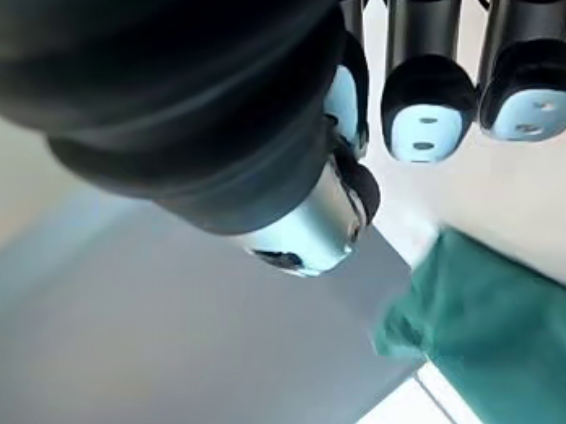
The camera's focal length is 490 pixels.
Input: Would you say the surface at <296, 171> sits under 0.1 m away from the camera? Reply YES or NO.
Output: YES
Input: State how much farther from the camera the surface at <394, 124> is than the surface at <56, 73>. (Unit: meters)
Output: By about 0.049 m.
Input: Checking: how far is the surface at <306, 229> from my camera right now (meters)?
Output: Roughly 0.091 m from the viewpoint.
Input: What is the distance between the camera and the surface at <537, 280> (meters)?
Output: Its depth is about 0.209 m.
